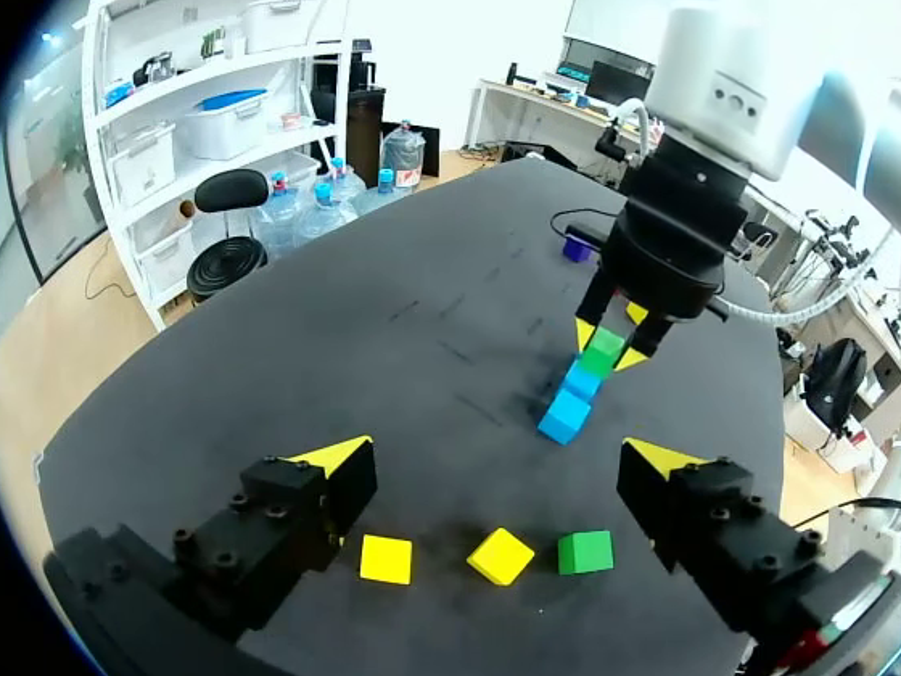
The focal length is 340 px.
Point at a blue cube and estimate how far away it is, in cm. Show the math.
Location: (565, 417)
Endpoints: (552, 439), (577, 397)
Span in pixels = sqrt((577 - 552)**2 + (439 - 397)**2) = 49 px
Actual span ~ 4.1 cm
Depth = focal length * actual span / span in pixels = 340 * 4.1 / 49 = 28.4 cm
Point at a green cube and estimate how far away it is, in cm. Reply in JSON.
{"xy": [586, 552], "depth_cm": 18.5}
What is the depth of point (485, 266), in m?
0.43
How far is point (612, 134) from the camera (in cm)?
19.1
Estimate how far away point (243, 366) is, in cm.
25.2
